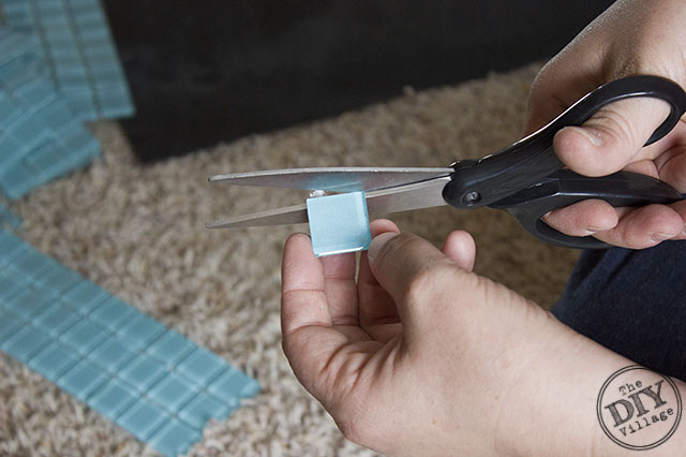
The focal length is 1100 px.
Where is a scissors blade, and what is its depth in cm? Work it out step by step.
Location: (374, 206)
Opposite edges: (207, 225), (449, 180)
Apparent size = sqrt((449 - 207)^2 + (225 - 180)^2) = 246 px
Real size: about 10.2 cm
Distance from the camera = focal length * real size / apparent size = 1100 * 10.2 / 246 = 45.6 cm
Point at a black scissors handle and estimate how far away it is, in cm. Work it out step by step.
Location: (575, 193)
Opposite edges: (491, 206), (677, 191)
Apparent size = sqrt((677 - 491)^2 + (206 - 191)^2) = 187 px
Real size: about 7.9 cm
Distance from the camera = focal length * real size / apparent size = 1100 * 7.9 / 187 = 46.5 cm
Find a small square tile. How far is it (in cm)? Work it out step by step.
Location: (339, 223)
Opposite edges: (311, 236), (366, 211)
Apparent size = sqrt((366 - 311)^2 + (236 - 211)^2) = 60 px
Real size: about 2.5 cm
Distance from the camera = focal length * real size / apparent size = 1100 * 2.5 / 60 = 45.8 cm
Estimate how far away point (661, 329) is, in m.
0.464
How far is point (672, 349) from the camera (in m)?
0.459
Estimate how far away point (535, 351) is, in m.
0.406
